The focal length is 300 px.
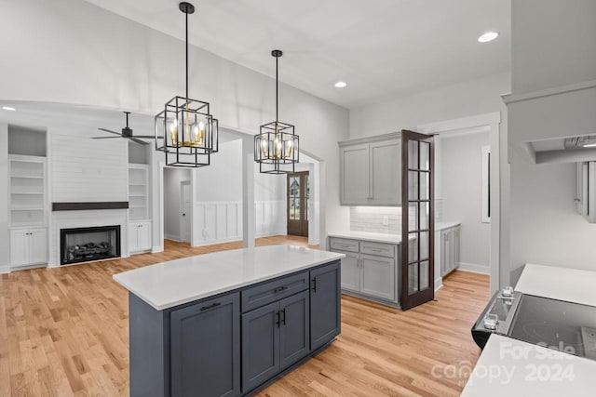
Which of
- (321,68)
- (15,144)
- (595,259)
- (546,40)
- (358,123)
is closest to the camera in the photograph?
(546,40)

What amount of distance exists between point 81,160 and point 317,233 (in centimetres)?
603

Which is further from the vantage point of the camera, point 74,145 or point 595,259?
point 74,145

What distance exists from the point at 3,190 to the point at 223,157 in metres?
4.94

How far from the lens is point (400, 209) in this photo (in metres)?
4.26

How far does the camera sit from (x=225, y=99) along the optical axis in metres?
3.24

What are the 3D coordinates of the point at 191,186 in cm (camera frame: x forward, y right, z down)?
(842, -300, -34)

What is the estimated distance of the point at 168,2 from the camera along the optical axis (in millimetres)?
2293

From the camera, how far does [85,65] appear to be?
2.29 m

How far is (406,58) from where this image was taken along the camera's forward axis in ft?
10.5

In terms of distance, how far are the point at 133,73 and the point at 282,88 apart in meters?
1.83

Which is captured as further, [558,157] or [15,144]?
[15,144]

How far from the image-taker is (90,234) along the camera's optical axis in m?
6.98

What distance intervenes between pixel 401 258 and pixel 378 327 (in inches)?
37.8

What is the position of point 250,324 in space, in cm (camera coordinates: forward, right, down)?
(207, -33, 88)

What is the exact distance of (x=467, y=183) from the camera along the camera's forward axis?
544 cm

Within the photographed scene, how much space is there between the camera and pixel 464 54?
10.2 feet

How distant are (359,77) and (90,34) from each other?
2765 mm

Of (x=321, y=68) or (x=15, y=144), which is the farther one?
(x=15, y=144)

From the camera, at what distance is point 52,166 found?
20.5ft

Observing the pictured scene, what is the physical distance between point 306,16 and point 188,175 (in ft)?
25.2

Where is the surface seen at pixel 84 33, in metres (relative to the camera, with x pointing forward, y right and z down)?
(2.29, -1.64, -1.26)

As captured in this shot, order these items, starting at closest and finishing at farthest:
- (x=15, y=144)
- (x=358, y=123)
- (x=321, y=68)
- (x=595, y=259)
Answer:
(x=595, y=259) < (x=321, y=68) < (x=358, y=123) < (x=15, y=144)
